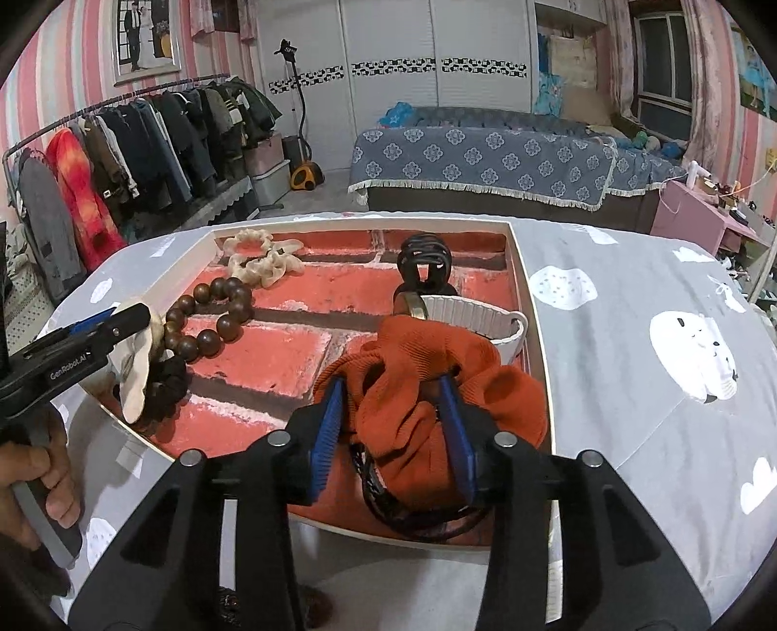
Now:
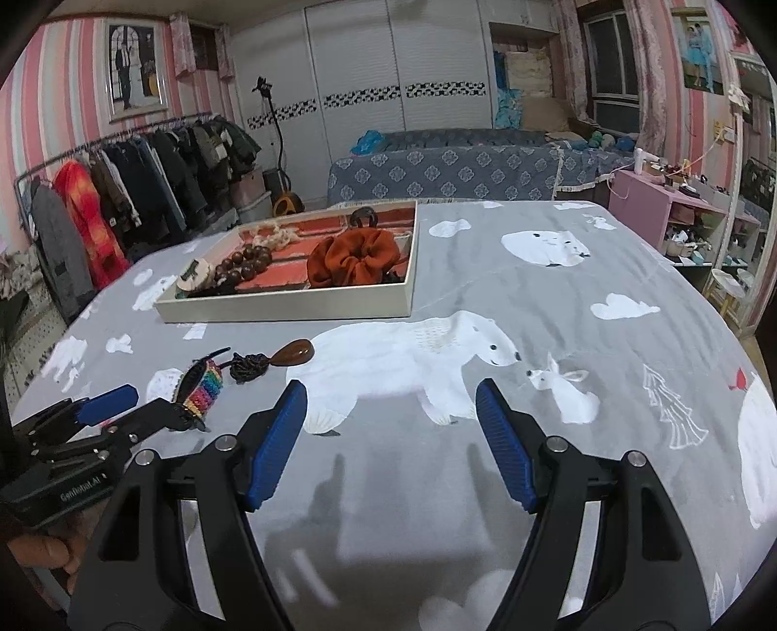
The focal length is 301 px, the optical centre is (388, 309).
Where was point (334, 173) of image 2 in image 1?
[360, 146]
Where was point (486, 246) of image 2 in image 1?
[634, 350]
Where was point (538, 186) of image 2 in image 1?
[587, 185]
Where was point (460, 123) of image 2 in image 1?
[497, 103]
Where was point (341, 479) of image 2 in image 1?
out of view
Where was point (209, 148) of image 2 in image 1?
[222, 112]
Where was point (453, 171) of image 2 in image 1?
[497, 156]
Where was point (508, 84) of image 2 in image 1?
[550, 69]
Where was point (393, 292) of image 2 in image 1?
hidden
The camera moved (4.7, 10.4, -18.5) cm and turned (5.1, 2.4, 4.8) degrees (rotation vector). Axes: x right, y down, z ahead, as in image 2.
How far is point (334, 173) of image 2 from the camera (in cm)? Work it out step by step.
In image 1: (360, 146)
Lens distortion: too large to triangulate
Estimated depth: about 146.3 cm
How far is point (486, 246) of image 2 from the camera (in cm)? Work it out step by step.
In image 1: (634, 350)
Lens distortion: too large to triangulate
Estimated depth: about 34.7 cm
